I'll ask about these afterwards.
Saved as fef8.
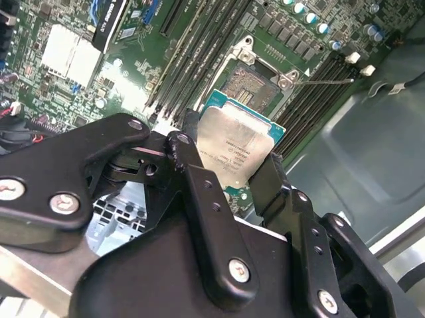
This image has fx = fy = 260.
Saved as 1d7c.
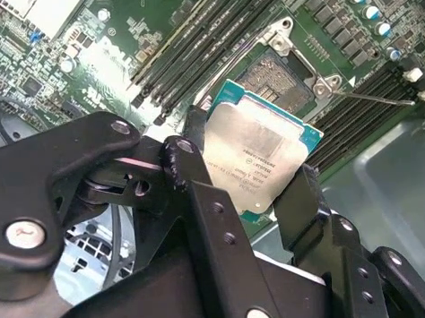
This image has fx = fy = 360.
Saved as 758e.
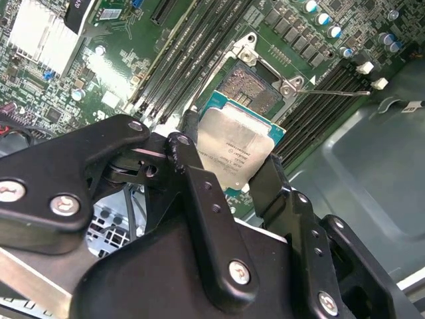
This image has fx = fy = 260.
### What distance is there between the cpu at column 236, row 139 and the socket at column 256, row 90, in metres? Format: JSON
{"value_m": 0.111}

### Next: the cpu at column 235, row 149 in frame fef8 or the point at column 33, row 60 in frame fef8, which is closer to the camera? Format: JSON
{"value": "cpu at column 235, row 149 in frame fef8"}

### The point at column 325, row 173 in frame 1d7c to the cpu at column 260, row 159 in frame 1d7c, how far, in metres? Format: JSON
{"value_m": 0.178}

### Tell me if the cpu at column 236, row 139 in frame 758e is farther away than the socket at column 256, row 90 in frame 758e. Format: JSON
{"value": false}

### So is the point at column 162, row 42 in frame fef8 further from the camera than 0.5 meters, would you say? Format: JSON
{"value": false}

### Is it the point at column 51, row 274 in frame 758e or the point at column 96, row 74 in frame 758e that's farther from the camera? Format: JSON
{"value": "point at column 96, row 74 in frame 758e"}

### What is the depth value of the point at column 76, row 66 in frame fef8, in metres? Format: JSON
{"value_m": 0.245}

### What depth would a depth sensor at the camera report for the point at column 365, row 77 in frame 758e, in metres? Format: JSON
{"value_m": 0.219}

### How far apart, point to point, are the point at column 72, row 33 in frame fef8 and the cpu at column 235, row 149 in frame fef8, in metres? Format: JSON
{"value_m": 0.199}

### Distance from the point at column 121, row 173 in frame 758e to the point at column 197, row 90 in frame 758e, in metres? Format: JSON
{"value_m": 0.152}

